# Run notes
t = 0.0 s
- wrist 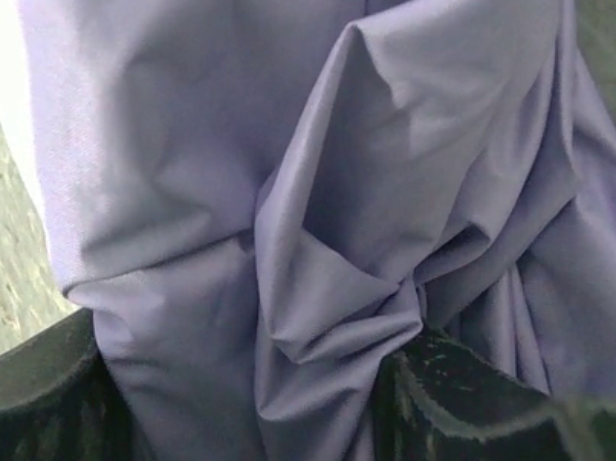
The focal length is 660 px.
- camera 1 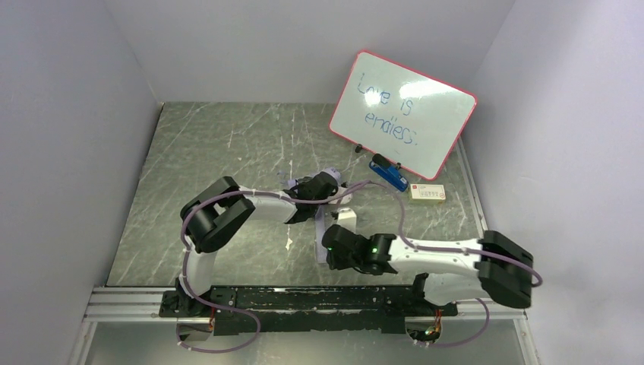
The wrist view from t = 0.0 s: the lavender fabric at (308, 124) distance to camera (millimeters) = 74
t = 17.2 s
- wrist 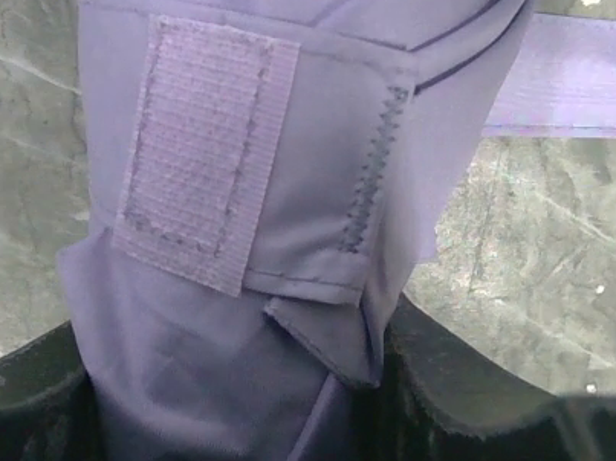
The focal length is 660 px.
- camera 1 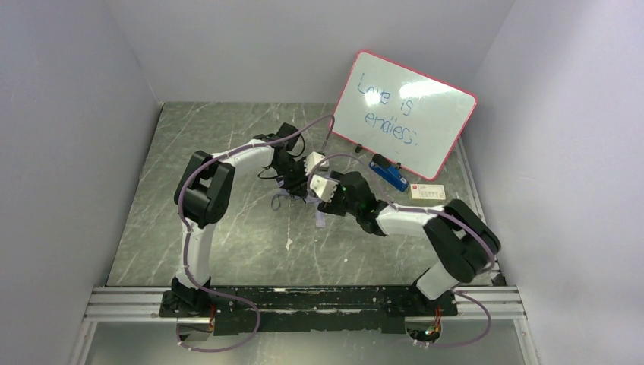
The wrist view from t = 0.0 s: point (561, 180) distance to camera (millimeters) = 93
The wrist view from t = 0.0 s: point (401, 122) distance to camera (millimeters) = 77
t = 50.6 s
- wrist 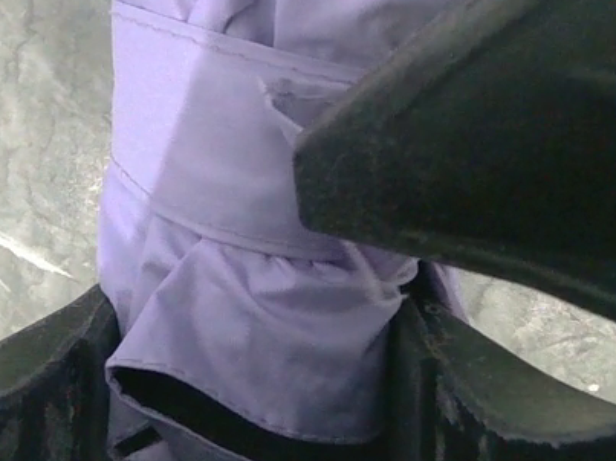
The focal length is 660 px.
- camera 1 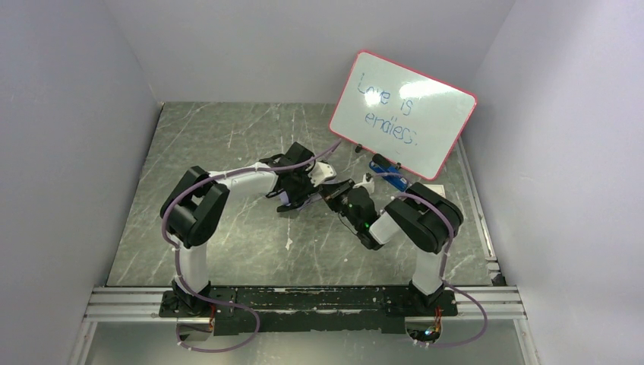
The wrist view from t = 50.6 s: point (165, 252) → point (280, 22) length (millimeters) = 39
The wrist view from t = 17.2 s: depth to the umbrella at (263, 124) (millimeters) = 74
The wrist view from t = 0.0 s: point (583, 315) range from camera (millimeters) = 99
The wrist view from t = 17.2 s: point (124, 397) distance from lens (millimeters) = 82
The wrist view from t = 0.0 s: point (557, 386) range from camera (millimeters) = 107
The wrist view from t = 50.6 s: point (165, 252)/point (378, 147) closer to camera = point (378, 147)
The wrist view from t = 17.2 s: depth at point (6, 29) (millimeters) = 133
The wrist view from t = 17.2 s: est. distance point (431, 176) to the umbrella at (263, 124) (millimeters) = 23
